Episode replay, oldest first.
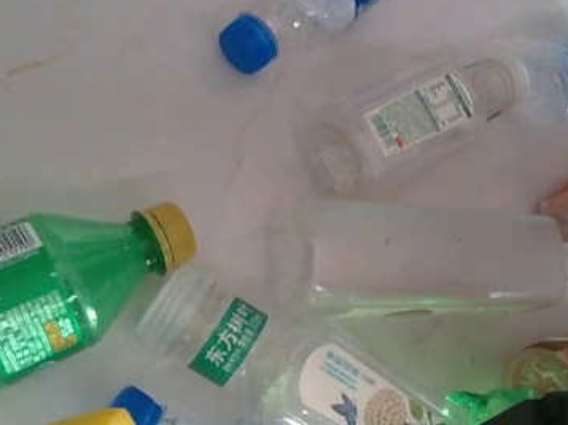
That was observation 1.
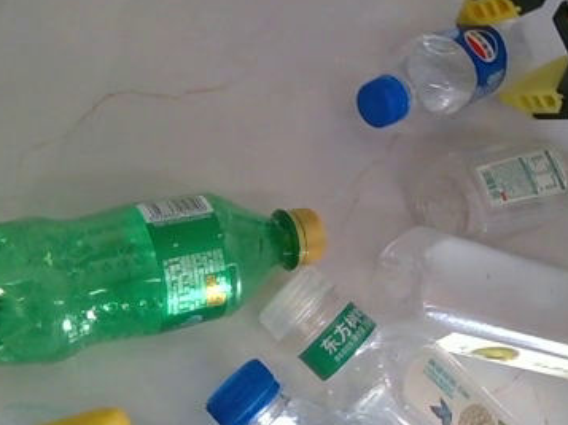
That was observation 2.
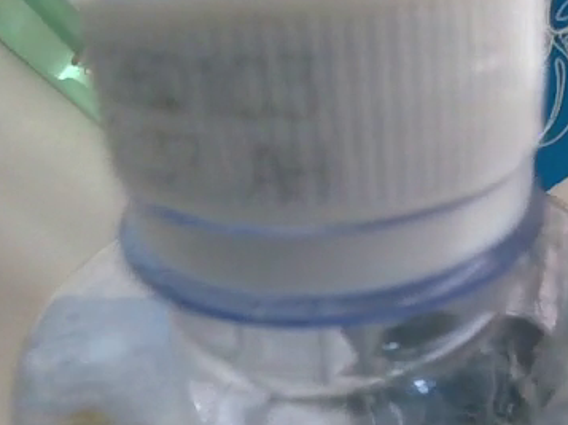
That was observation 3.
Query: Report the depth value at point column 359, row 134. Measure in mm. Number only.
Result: 79
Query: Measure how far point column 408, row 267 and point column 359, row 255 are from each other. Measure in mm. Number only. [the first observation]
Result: 28
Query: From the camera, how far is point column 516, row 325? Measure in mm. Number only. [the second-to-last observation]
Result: 339
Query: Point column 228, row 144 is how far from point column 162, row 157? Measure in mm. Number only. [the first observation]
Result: 38
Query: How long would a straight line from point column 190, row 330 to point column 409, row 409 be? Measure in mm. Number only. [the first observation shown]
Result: 108
